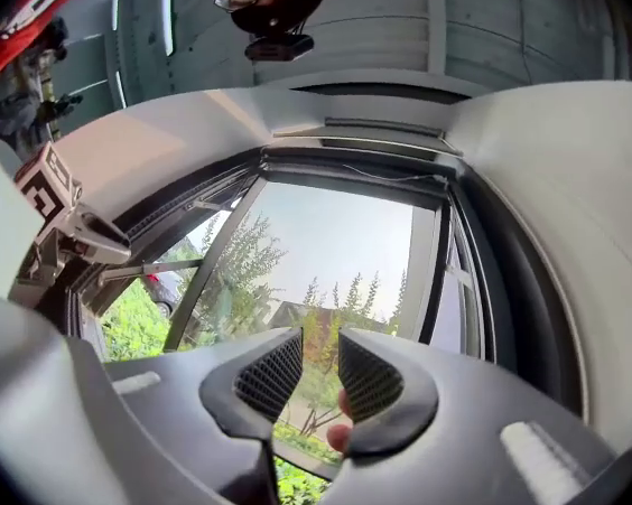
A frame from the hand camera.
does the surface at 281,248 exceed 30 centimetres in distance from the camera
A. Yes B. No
A. Yes
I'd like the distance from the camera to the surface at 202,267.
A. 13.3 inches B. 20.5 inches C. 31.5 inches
B. 20.5 inches
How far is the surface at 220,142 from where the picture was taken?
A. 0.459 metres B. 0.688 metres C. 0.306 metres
A. 0.459 metres
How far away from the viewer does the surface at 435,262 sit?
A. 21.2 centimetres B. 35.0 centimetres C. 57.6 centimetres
B. 35.0 centimetres
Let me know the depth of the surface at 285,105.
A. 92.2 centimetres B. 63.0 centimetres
B. 63.0 centimetres
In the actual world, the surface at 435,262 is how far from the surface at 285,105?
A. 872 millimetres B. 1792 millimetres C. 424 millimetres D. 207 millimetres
A. 872 millimetres
